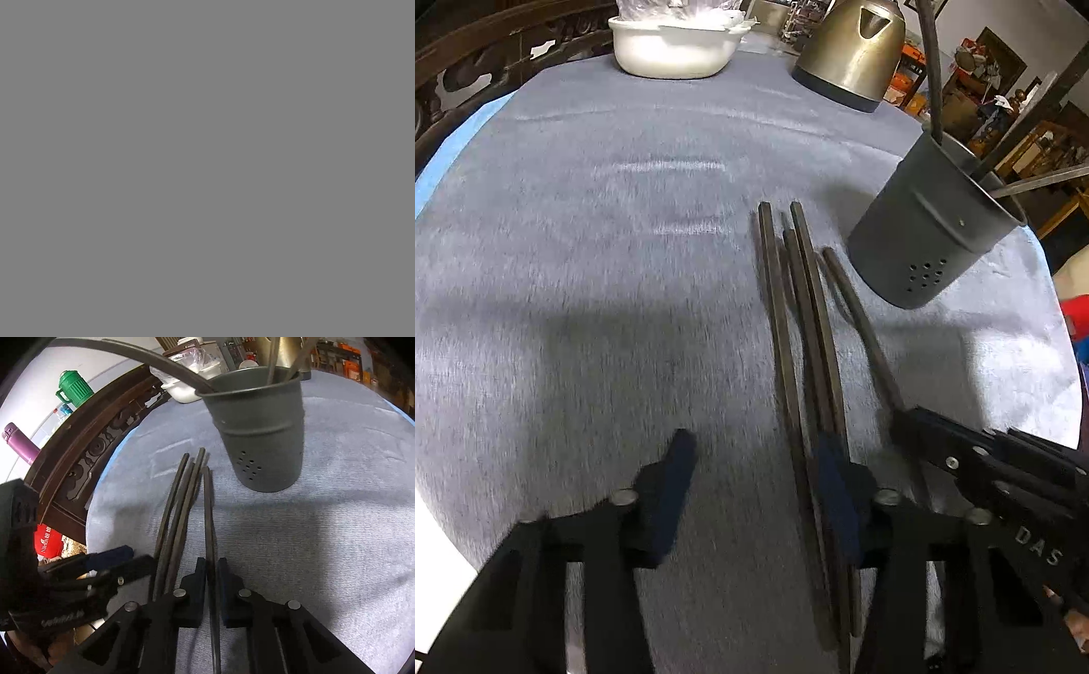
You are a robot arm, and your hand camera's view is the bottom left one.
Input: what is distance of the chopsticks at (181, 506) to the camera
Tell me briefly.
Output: 16.9 cm from the camera.
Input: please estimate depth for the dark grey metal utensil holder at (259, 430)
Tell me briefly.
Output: Close to 8.6 cm.
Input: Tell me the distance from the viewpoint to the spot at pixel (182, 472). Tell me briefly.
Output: 19.3 cm, roughly.
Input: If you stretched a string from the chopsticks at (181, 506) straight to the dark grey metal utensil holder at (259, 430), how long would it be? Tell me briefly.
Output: Roughly 11.1 cm in a straight line.
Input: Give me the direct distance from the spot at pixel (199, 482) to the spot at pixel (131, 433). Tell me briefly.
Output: Best guess: 39.4 cm.
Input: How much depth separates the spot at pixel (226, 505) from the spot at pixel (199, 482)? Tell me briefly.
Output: 2.6 cm behind.
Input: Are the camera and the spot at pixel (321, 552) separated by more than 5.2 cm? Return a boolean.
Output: True
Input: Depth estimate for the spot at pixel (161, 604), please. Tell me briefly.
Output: It's about 7.0 cm away.
